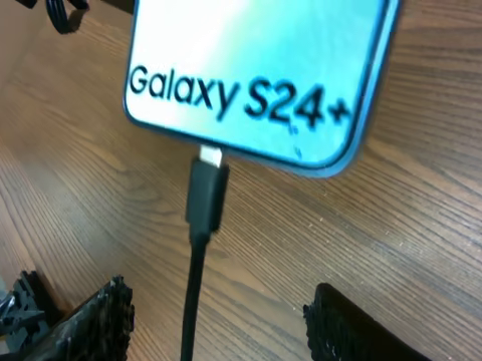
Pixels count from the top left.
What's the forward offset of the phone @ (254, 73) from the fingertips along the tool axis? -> 0.9 centimetres
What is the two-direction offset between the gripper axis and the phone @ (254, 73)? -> Right by 0.7 centimetres and up by 6.2 centimetres
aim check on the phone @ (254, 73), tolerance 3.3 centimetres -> No
